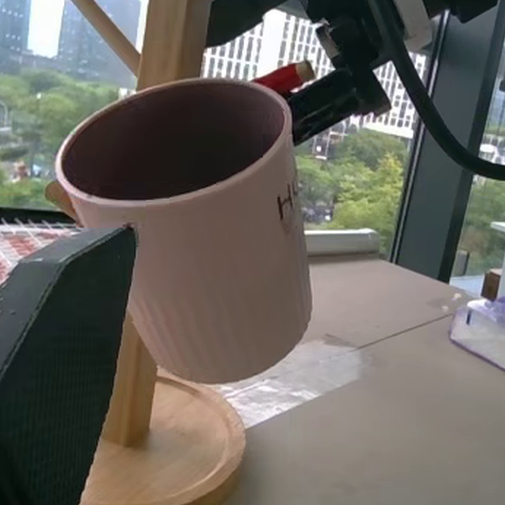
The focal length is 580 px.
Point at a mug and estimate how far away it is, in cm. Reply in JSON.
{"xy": [229, 261], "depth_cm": 17.0}
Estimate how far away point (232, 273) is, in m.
0.173
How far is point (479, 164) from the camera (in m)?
0.200
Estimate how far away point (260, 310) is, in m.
0.186
